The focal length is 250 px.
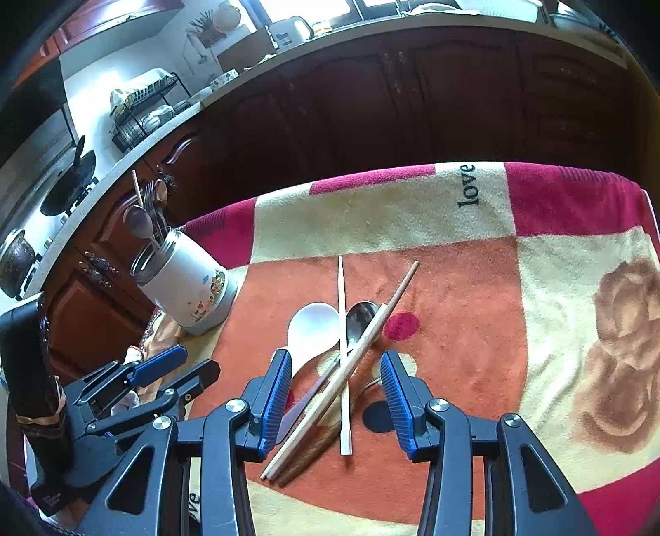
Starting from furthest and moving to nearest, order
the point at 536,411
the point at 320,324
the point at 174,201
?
1. the point at 174,201
2. the point at 320,324
3. the point at 536,411

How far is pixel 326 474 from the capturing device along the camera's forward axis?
0.17 metres

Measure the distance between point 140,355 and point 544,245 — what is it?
58.9cm

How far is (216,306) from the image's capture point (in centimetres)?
30.6

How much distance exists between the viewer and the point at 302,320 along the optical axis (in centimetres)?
25.9

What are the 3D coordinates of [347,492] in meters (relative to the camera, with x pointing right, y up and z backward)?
(0.012, -0.160, -0.158)

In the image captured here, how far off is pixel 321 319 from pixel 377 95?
32.60 inches

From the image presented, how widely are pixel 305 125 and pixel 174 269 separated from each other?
872 millimetres

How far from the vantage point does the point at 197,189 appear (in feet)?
2.93

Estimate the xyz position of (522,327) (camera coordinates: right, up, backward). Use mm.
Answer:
(169, -30, -178)

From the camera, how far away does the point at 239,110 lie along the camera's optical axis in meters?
0.81

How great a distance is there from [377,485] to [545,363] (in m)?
0.17

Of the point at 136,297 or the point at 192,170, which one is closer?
the point at 136,297

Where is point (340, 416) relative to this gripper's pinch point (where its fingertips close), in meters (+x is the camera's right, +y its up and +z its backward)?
(0.006, -0.068, -0.068)

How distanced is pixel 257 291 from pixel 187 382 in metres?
0.19

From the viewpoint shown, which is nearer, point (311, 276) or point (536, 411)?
point (536, 411)

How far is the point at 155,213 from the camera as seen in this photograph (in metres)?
0.26

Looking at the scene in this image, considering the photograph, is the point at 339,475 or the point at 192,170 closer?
the point at 339,475

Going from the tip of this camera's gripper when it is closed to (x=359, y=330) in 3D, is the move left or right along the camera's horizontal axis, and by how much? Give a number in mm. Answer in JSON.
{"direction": "right", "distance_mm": 24}

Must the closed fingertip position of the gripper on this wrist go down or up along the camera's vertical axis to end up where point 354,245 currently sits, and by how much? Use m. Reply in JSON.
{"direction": "up", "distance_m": 0.093}

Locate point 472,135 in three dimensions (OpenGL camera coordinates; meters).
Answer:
(0.496, 0.557, -0.669)

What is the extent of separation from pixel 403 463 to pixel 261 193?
1329mm

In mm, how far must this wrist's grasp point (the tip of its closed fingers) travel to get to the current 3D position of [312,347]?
115

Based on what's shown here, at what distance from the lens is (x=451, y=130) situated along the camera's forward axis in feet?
2.27

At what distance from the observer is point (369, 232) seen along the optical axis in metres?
0.29

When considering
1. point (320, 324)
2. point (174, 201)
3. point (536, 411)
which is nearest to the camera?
point (536, 411)

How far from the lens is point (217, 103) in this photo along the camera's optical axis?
0.78 metres
